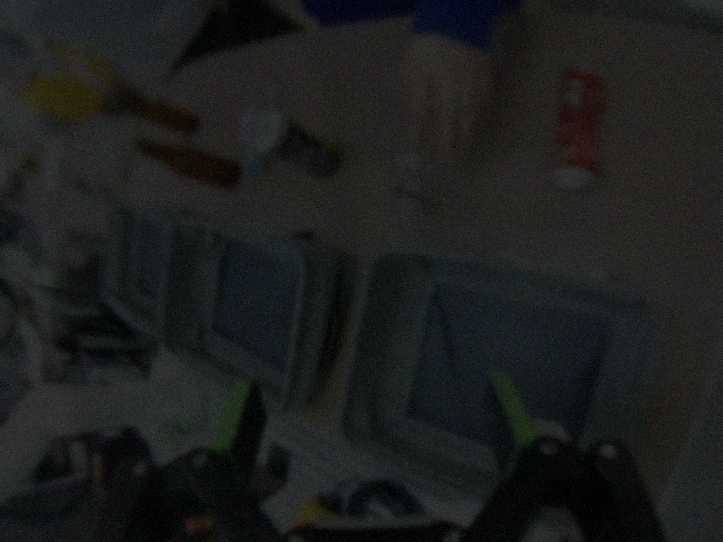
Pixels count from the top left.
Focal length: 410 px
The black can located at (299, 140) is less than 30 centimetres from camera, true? no
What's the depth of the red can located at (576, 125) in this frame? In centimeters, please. Maybe 34.8 centimetres.
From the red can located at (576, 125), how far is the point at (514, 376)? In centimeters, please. My estimate is 26.3 centimetres.
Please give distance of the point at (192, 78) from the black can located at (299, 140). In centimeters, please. It comes to 54.5 centimetres.
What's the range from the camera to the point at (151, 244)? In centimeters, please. 81.8 centimetres or so.
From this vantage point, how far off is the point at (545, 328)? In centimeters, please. The point at (545, 328) sits about 38.2 centimetres away.
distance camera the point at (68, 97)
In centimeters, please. It's roughly 165.9 centimetres from the lens.
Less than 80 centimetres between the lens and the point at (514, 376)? yes
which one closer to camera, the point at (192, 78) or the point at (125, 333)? The point at (192, 78), it seems.
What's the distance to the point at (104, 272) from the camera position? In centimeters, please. Roughly 79.7 centimetres.
